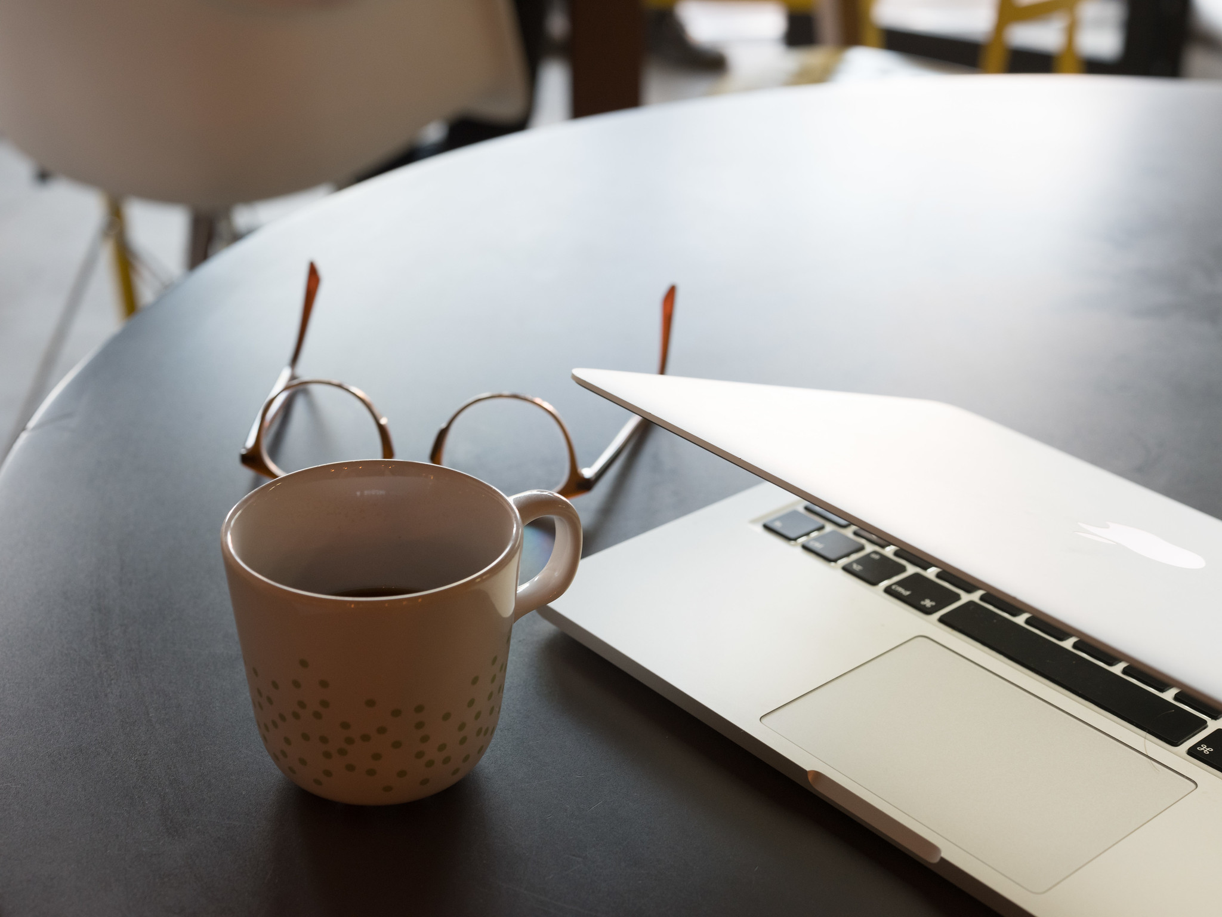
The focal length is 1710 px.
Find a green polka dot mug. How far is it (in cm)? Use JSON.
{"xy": [383, 619], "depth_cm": 42.4}
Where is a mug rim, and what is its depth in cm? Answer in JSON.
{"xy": [375, 464], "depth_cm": 47.3}
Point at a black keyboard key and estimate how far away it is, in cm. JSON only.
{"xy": [1076, 673], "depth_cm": 50.4}
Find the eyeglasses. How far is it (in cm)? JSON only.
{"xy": [439, 445], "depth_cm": 61.9}
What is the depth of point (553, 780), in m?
0.466
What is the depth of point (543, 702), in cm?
49.5
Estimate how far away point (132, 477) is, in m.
0.603
